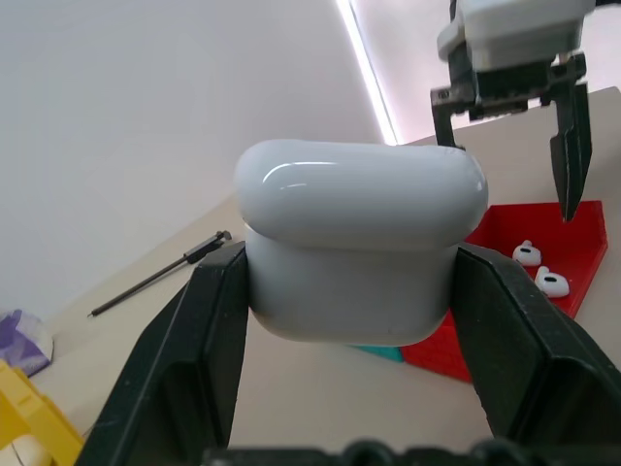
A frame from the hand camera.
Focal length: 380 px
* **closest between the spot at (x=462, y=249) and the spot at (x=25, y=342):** spot at (x=462, y=249)
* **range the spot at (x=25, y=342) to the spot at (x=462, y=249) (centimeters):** 50.5
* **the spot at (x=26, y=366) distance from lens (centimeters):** 42.1
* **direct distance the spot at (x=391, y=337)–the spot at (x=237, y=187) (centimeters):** 5.0
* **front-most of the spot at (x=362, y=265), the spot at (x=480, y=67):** spot at (x=362, y=265)
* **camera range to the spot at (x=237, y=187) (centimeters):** 7.8
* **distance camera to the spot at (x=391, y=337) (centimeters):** 9.2
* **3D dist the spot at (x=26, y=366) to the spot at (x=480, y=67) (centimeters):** 51.9
